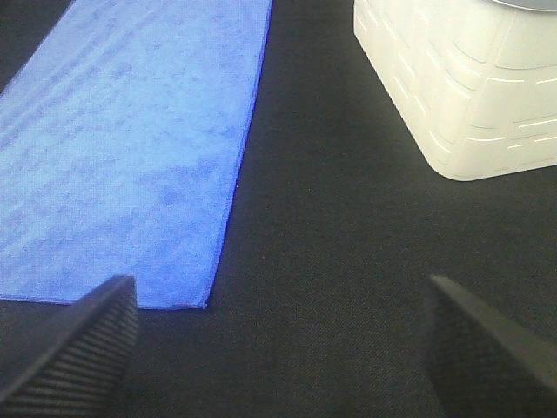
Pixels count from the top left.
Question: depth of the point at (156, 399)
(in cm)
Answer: 30.8

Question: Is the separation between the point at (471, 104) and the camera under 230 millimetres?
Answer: no

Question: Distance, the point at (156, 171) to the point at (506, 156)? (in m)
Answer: 0.332

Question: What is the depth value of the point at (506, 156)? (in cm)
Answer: 39.5

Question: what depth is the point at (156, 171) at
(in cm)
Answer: 43.9

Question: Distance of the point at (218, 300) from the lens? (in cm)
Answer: 35.3

